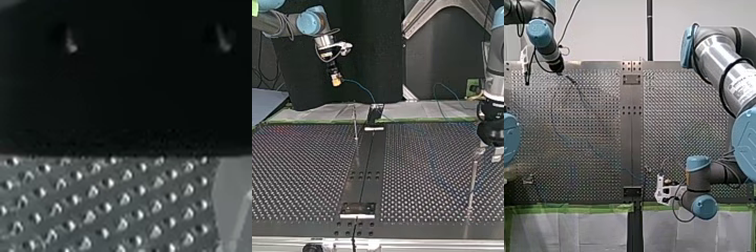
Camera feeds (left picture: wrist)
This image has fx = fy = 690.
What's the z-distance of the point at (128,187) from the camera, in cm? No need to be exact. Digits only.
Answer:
43
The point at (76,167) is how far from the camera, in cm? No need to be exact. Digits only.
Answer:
43
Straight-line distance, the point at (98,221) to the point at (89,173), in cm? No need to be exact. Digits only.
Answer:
4
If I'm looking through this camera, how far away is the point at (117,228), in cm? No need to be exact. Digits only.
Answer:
40
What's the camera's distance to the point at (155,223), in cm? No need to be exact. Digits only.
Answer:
41
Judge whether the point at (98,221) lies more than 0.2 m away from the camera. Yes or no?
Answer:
yes
